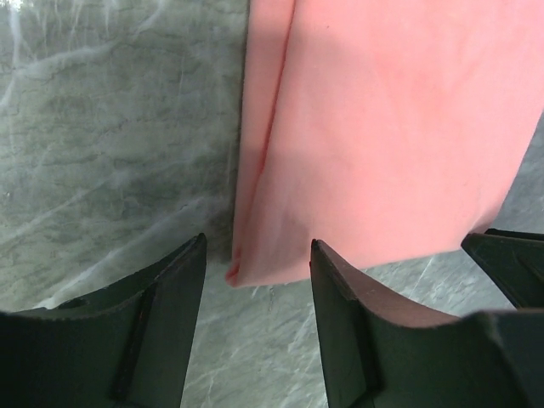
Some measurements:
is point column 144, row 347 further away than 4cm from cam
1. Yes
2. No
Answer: 1
